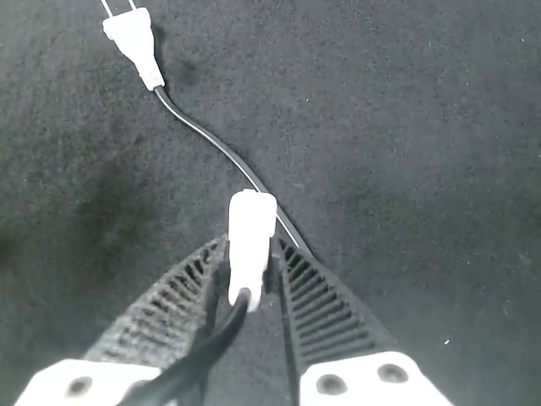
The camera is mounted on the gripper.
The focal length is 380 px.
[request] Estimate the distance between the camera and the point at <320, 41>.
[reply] 197 mm
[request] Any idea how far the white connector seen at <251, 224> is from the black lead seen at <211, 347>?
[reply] 44 mm
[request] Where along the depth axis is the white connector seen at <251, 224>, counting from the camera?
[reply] 125 mm
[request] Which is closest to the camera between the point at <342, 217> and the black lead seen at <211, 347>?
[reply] the black lead seen at <211, 347>
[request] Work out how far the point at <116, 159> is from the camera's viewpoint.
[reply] 200 mm
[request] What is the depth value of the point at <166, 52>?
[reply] 205 mm
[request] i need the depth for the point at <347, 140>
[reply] 189 mm
